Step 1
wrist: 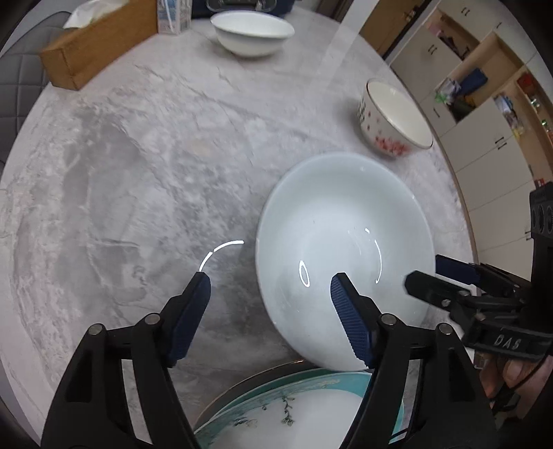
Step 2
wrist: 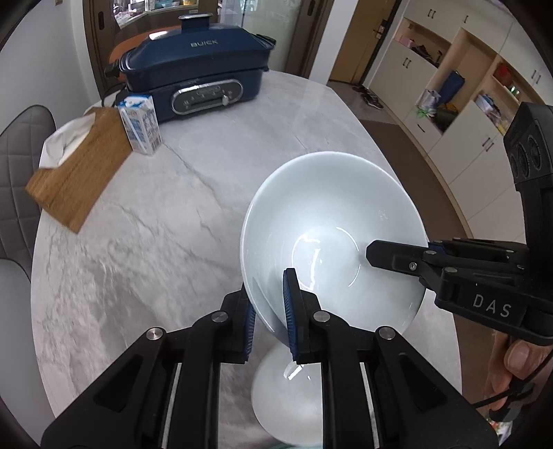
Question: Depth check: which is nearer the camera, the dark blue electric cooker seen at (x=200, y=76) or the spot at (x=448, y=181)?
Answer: It looks like the dark blue electric cooker seen at (x=200, y=76) is nearer.

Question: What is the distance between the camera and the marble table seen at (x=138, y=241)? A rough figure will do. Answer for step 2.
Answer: Looks like 257 mm.

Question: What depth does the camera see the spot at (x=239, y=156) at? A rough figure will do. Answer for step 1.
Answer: Roughly 189 mm.

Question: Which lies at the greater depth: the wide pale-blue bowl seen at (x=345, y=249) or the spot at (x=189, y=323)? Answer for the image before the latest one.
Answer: The wide pale-blue bowl seen at (x=345, y=249) sits farther back.

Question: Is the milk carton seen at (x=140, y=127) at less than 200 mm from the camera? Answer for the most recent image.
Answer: No

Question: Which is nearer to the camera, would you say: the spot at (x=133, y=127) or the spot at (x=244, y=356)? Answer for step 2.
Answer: The spot at (x=244, y=356), by the look of it.

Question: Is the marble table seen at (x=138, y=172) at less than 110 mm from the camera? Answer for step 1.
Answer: No

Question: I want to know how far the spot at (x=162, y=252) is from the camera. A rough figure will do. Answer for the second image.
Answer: It's about 257 mm away.

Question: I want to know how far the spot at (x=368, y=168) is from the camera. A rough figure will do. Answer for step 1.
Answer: Depth: 152 mm.

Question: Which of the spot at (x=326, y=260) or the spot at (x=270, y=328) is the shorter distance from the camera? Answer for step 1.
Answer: The spot at (x=270, y=328) is the nearer one.

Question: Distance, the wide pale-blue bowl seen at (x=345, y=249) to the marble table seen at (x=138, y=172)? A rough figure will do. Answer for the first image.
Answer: roughly 199 mm

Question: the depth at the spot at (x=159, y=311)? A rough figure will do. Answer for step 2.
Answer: About 221 mm from the camera.

